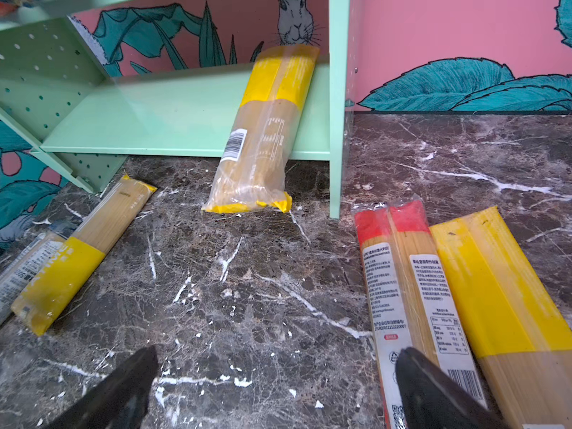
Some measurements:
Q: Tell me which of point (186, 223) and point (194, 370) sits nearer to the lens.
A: Point (194, 370).
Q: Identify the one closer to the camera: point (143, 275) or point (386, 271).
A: Point (386, 271).
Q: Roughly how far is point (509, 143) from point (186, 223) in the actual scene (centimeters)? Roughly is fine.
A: About 52 centimeters.
